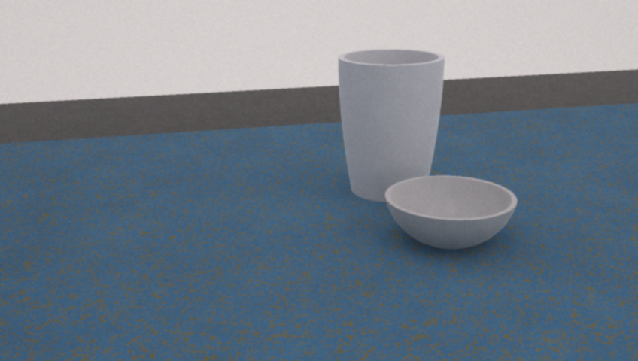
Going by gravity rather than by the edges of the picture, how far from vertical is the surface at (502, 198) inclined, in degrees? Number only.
19
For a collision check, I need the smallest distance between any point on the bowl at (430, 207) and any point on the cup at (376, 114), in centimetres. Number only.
2.6
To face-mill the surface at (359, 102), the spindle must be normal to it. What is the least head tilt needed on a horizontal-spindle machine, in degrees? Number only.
3
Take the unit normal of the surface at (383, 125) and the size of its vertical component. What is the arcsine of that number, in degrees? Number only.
5
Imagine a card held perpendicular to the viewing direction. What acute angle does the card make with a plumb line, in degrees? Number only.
19
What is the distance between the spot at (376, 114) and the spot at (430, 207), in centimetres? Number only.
7.4
